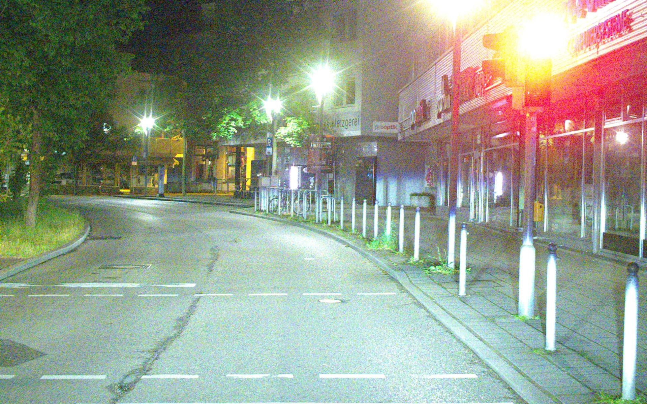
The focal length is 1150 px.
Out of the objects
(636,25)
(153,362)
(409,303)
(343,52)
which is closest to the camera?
(153,362)

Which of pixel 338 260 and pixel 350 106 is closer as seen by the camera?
pixel 338 260

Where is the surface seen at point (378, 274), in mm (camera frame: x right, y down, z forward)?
(883, 1180, 17859)

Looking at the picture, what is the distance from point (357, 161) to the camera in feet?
187

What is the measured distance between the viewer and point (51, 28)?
65.3 feet

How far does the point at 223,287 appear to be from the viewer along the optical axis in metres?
16.1

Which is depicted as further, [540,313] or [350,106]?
[350,106]

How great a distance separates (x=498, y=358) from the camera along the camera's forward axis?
9613mm

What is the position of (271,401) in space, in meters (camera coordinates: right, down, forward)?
(-0.34, 1.38, 7.85)

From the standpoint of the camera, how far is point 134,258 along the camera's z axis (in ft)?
69.6

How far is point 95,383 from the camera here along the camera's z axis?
8.49m

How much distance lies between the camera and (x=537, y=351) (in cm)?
985

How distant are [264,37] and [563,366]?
44745 millimetres

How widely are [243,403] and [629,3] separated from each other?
1010cm

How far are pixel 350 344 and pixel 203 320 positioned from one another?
7.52ft

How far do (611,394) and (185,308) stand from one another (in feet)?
21.6

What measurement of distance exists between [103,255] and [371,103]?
3242cm

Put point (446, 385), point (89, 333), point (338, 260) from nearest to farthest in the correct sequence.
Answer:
point (446, 385) → point (89, 333) → point (338, 260)

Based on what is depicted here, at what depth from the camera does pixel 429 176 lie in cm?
5503

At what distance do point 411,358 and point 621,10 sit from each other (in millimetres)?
8152

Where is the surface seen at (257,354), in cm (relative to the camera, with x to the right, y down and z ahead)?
(-55, 134, 998)

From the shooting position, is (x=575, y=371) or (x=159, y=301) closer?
(x=575, y=371)

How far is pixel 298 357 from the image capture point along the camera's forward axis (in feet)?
32.1
